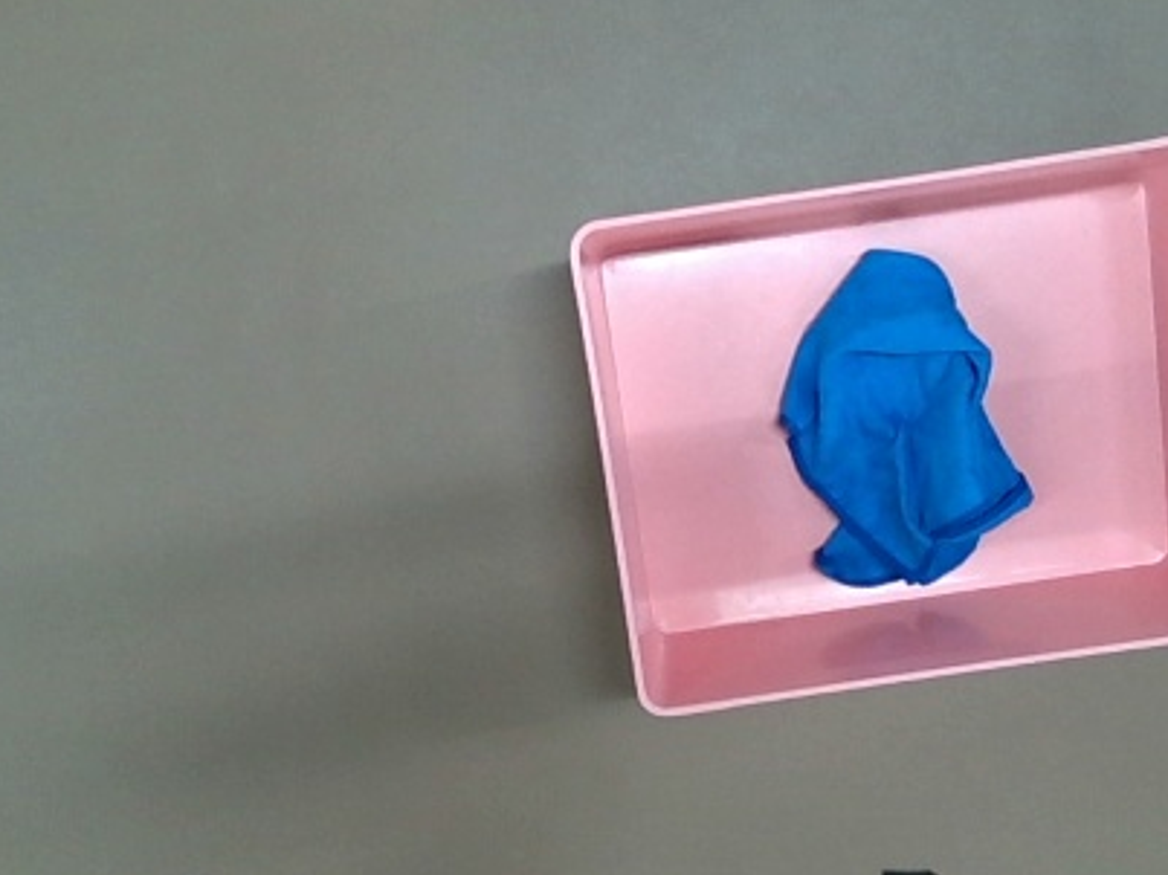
Would the fabric near (897, 447) be narrow enough for fingers opened to 20 cm? (yes/no)

yes

Find the fabric near (897, 447) in the image. Is the pink bin near (1111, 268) to the right or left of it?

right

Toward the pink bin near (1111, 268), does the fabric near (897, 447) need to move up or down in the image?

up

